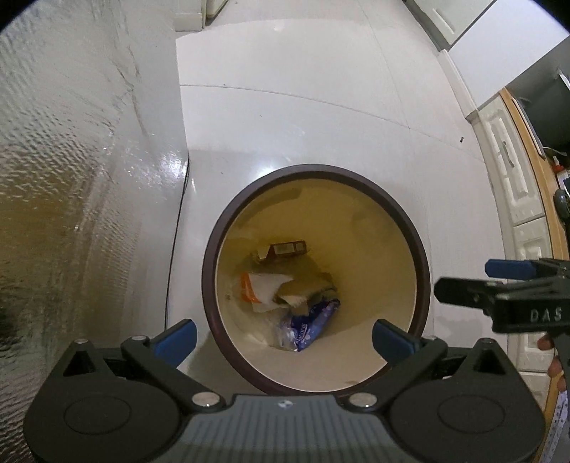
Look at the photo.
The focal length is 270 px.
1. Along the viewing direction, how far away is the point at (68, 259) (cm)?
10.3
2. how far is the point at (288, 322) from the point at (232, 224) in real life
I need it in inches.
10.8
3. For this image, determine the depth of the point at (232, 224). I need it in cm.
24.4
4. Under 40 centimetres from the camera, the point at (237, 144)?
no
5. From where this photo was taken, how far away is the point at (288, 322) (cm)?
47.1
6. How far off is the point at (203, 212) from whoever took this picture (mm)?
503
